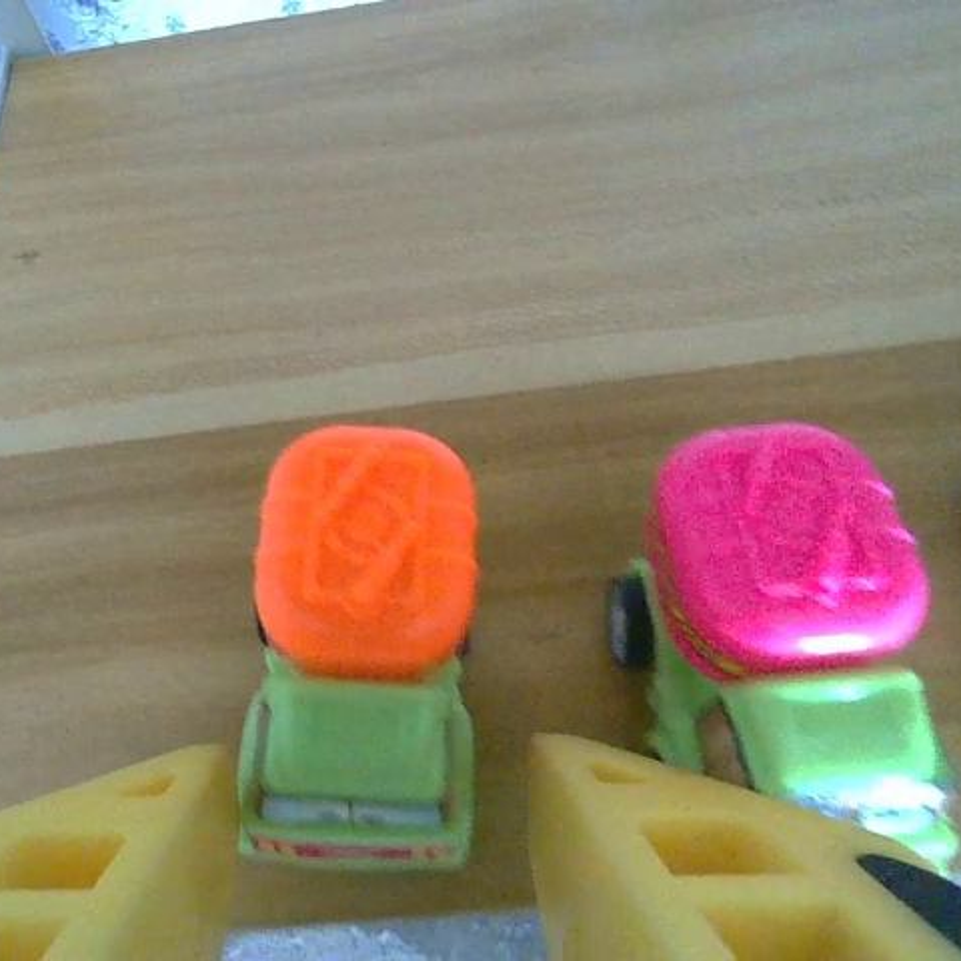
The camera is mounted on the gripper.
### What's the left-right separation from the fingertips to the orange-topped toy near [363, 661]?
0.2 cm left to line up with the orange-topped toy near [363, 661].

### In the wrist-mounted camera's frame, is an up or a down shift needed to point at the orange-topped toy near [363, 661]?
Move the hand up.

